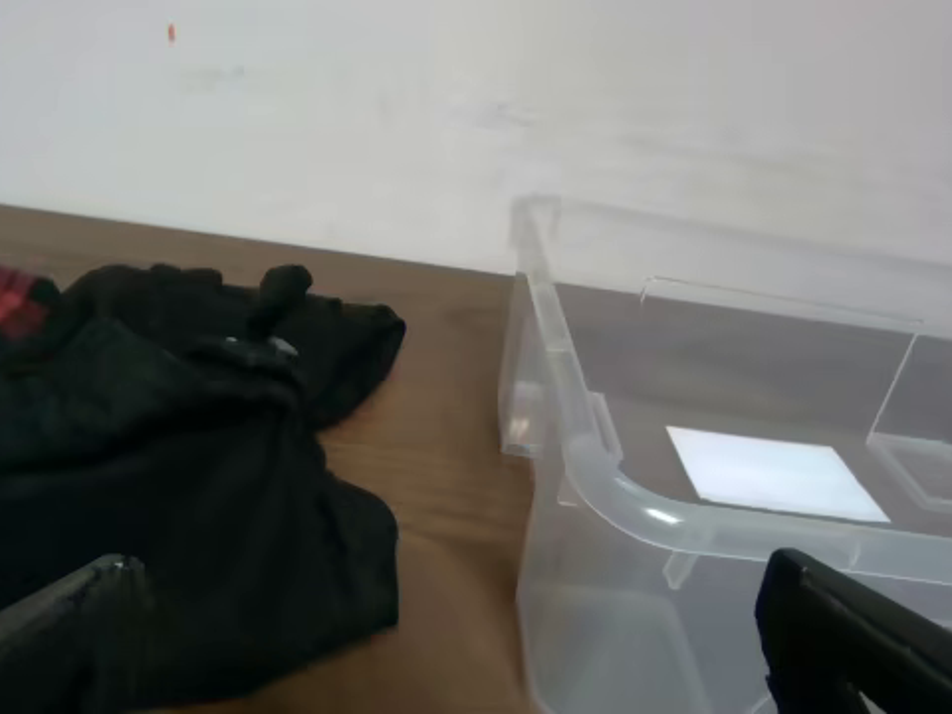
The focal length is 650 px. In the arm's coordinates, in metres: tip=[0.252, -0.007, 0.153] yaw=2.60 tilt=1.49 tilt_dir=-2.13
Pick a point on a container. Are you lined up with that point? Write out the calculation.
Container: pixel (701, 328)
Going straight down, the gripper lands: below the image
Gap right in the image ≈ 0.194 m
Gap up in the image ≈ 0.315 m
Image right, in the arm's axes = (cos(yaw), sin(yaw)) = (cos(2.60), sin(2.60)) = (-0.857, 0.516)
Image up, in the arm's axes = (-sin(yaw), cos(yaw)) = (-0.516, -0.857)
Move = gap right * image right + gap up * image up = 0.194 * (-0.857, 0.516) + 0.315 * (-0.516, -0.857) = (-0.329, -0.170) m
Goal = tip + move = (0.252, -0.007) + (-0.329, -0.170) = (-0.077, -0.177) m
Distance to move = sqrt((-0.329)^2 + (-0.170)^2) = 0.370 m
Lined up (within 0.02 m)? 0.370 >= 0.02, so no
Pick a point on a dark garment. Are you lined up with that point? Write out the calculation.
Dark garment: pixel (123, 443)
Going straight down, the gripper lands: below the image
Gap right in the image ≈ -0.113 m
Gap up in the image ≈ 0.147 m
Image right, in the arm's axes = (cos(yaw), sin(yaw)) = (cos(2.60), sin(2.60)) = (-0.857, 0.516)
Image up, in the arm's axes = (-sin(yaw), cos(yaw)) = (-0.516, -0.857)
Move = gap right * image right + gap up * image up = -0.113 * (-0.857, 0.516) + 0.147 * (-0.516, -0.857) = (0.021, -0.184) m
Goal = tip + move = (0.252, -0.007) + (0.021, -0.184) = (0.273, -0.191) m
Distance to move = sqrt(0.021^2 + (-0.184)^2) = 0.185 m
Lined up (within 0.02 m)? 0.185 >= 0.02, so no
